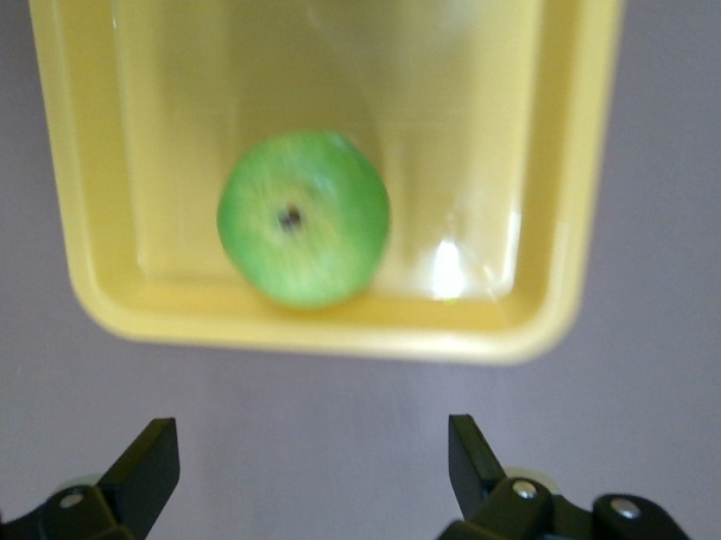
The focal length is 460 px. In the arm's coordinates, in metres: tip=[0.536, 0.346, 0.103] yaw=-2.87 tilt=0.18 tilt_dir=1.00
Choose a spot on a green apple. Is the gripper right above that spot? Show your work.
Green apple: pixel (303, 218)
Spot straight below the gripper: (340, 338)
Offset right in the picture ≈ -0.008 m
Offset up in the picture ≈ 0.069 m
Picture right, in the arm's axes = (cos(yaw), sin(yaw)) = (cos(-2.87), sin(-2.87)) = (-0.963, -0.268)
Picture up, in the arm's axes = (-sin(yaw), cos(yaw)) = (0.268, -0.963)
Move = offset right · picture right + offset up · picture up = -0.008 · (-0.963, -0.268) + 0.069 · (0.268, -0.963) = (0.026, -0.064) m
Target = tip + move = (0.536, 0.346) + (0.026, -0.064) = (0.562, 0.282) m
Distance to move = √(0.026² + (-0.064)²) = 0.069 m
Lined up (within 0.02 m)? 0.069 ≥ 0.02, so no
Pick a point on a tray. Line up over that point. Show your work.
Tray: pixel (317, 340)
Spot straight below the gripper: (340, 338)
Offset right in the picture ≈ -0.012 m
Offset up in the picture ≈ -0.002 m
Picture right, in the arm's axes = (cos(yaw), sin(yaw)) = (cos(-2.87), sin(-2.87)) = (-0.963, -0.268)
Picture up, in the arm's axes = (-sin(yaw), cos(yaw)) = (0.268, -0.963)
Move = offset right · picture right + offset up · picture up = -0.012 · (-0.963, -0.268) + (-0.002) · (0.268, -0.963) = (0.011, 0.005) m
Target = tip + move = (0.536, 0.346) + (0.011, 0.005) = (0.547, 0.351) m
Distance to move = √(0.011² + 0.005²) = 0.012 m
Lined up before the move (within 0.02 m)? 0.012 < 0.02, so yes
